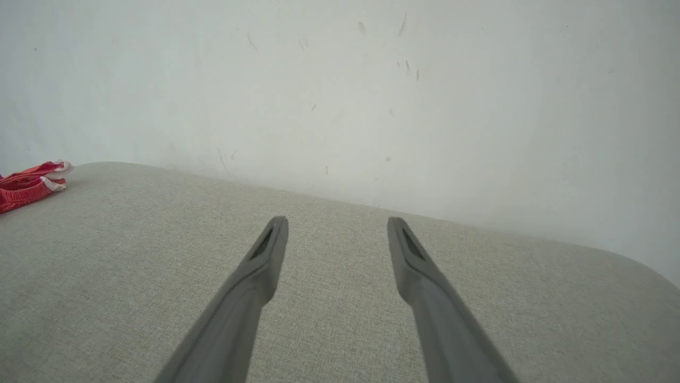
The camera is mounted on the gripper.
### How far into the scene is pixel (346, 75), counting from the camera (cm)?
around 44.5 centimetres

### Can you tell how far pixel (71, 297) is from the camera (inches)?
around 9.5 inches

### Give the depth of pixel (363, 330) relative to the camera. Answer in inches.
around 9.0 inches

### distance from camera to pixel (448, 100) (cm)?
around 41.9 centimetres

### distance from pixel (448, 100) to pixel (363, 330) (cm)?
around 37.7 centimetres

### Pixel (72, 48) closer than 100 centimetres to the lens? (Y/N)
Y

